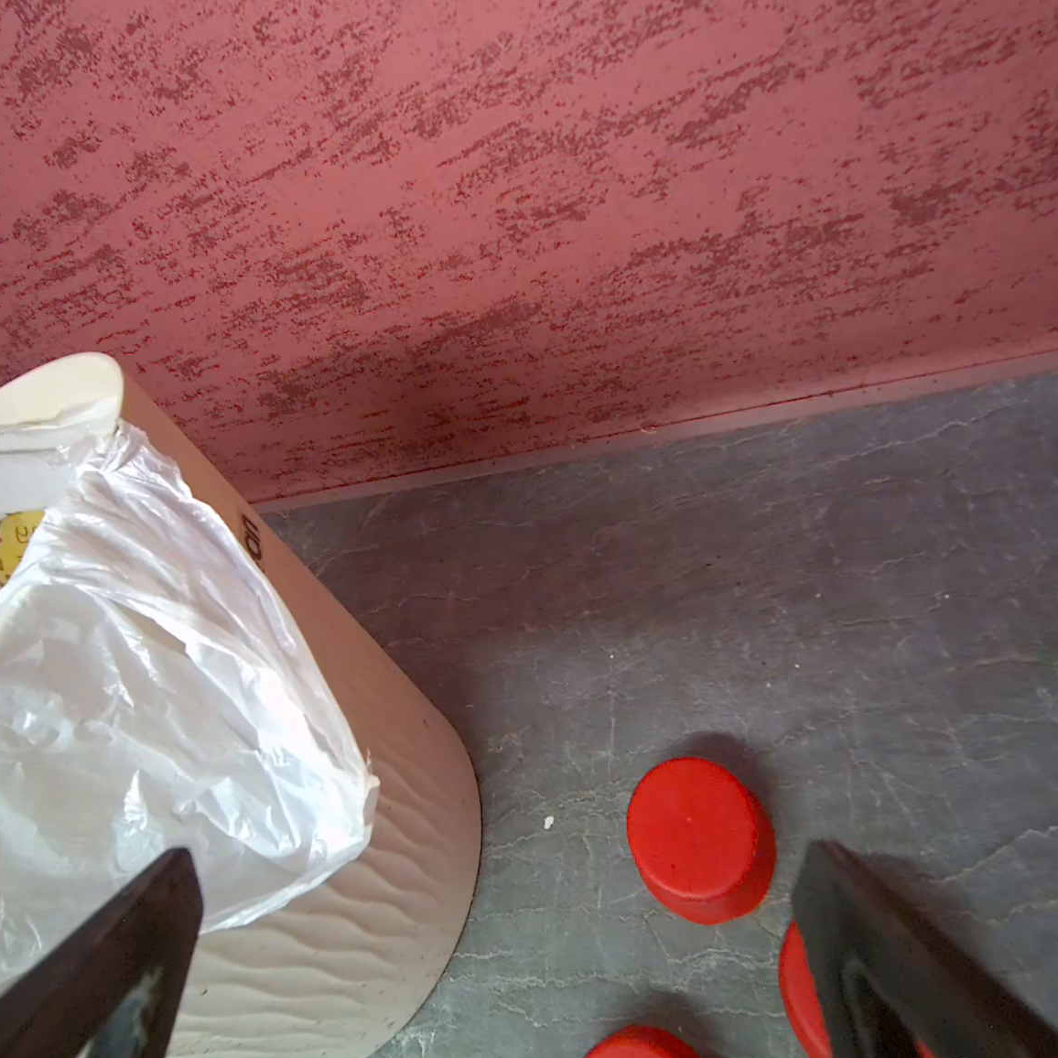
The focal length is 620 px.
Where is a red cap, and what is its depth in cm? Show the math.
Position in the image: (700, 836)
Edge pixels: (650, 892), (749, 793)
Apparent size = √((749 - 650)² + (892 - 793)²) = 140 px
Actual size ≈ 6.6 cm
Depth = focal length · actual size / apparent size = 620 · 6.6 / 140 = 29.2 cm
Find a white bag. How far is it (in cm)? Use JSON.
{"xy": [96, 692], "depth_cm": 15.9}
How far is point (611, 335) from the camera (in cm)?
47.0
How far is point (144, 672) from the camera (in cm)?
16.5
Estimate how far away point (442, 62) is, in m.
0.352
